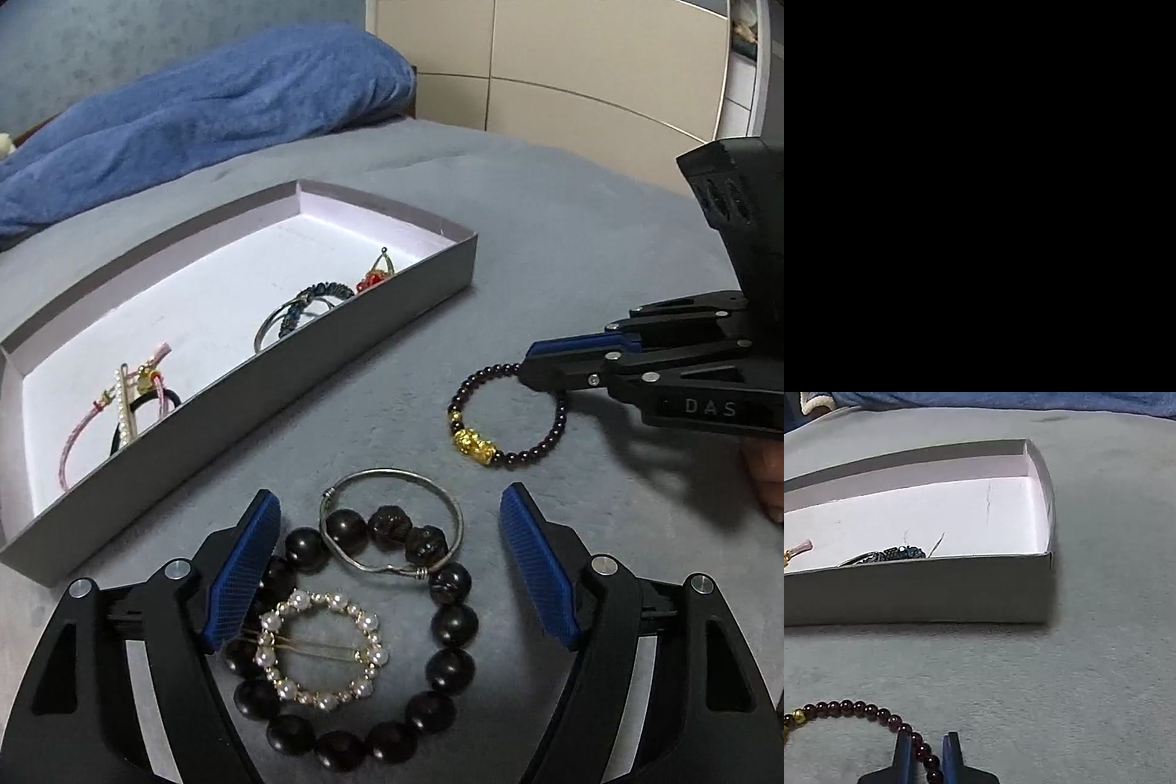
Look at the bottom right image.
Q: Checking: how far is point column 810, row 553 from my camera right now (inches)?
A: 9.6 inches.
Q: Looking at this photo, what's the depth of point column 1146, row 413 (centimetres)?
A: 69.5 centimetres.
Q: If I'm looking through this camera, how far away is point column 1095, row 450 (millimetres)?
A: 389 millimetres.
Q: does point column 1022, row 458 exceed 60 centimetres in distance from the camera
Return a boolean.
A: False
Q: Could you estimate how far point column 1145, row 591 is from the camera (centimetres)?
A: 17.4 centimetres.
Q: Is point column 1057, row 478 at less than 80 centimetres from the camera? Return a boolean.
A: True
